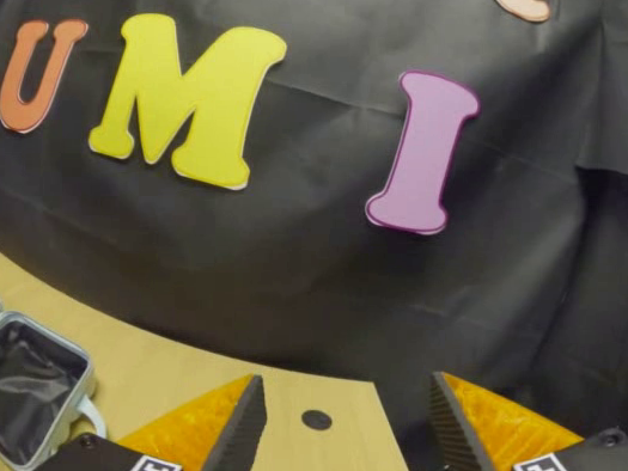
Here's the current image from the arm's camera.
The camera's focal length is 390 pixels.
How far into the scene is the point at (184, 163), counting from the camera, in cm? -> I'd say 65.9 cm.
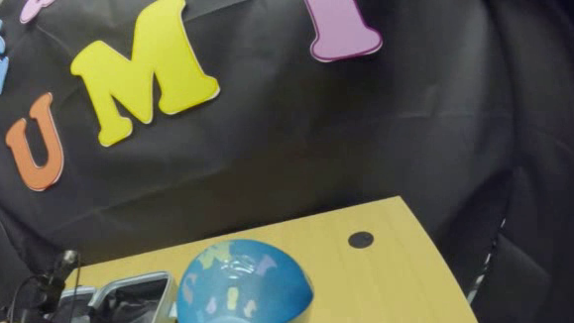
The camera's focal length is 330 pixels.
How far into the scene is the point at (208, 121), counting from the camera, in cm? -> I'd say 71.7 cm.
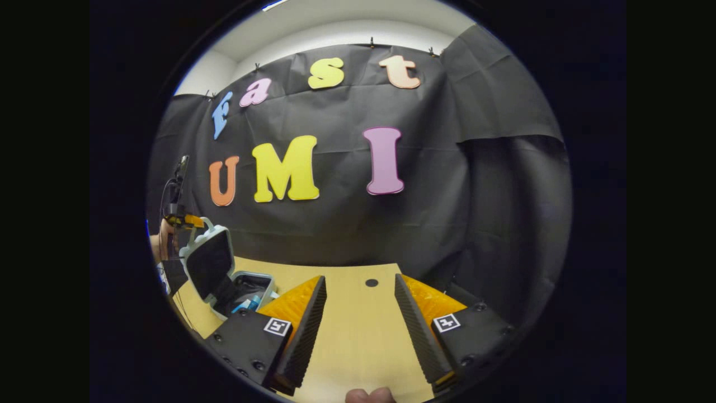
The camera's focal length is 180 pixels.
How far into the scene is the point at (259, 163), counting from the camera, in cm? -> I'd say 72.1 cm.
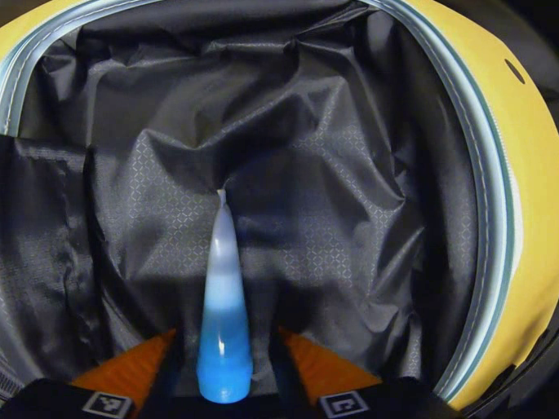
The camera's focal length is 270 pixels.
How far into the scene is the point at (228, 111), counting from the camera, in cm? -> I'd say 13.1 cm.
